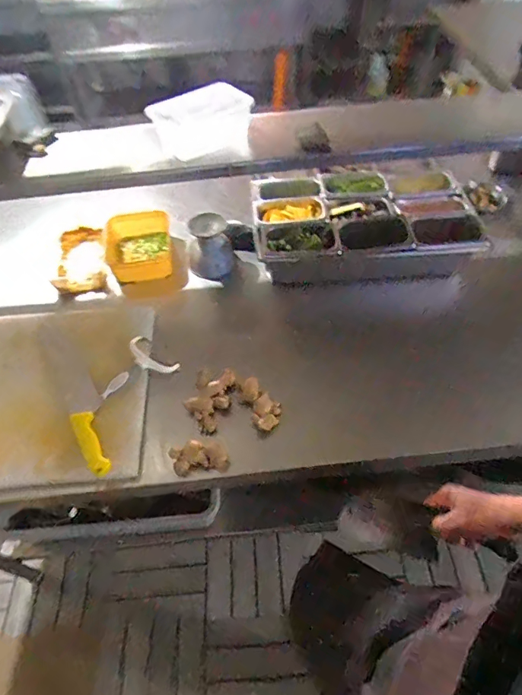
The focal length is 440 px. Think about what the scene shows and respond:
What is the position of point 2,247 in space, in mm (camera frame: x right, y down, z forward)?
(-699, -271, 1186)

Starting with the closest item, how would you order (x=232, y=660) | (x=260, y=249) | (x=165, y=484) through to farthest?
(x=165, y=484)
(x=260, y=249)
(x=232, y=660)

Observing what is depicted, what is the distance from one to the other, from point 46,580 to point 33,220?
1089 mm

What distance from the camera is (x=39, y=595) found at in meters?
1.339

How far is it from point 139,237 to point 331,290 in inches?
20.62

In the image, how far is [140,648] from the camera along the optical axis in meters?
1.279

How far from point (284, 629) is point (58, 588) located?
0.712 metres

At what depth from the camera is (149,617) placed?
1314 mm

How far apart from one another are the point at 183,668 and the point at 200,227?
1.232m

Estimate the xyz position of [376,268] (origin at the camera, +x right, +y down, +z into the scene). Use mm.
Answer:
(261, -178, 991)

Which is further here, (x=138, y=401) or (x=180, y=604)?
(x=180, y=604)

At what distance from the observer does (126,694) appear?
1224mm

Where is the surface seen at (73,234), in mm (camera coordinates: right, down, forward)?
(-512, -308, 1196)

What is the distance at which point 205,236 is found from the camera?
3.418 ft

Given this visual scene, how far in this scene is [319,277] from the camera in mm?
1018

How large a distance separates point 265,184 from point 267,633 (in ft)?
4.171

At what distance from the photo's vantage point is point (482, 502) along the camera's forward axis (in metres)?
0.606

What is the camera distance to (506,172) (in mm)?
1200

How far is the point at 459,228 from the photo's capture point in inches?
41.40

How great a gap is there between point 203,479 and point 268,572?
0.710 m

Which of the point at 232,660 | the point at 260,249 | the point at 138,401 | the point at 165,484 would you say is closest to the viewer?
the point at 165,484

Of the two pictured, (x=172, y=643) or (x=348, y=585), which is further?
(x=172, y=643)

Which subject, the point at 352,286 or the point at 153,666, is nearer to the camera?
the point at 352,286
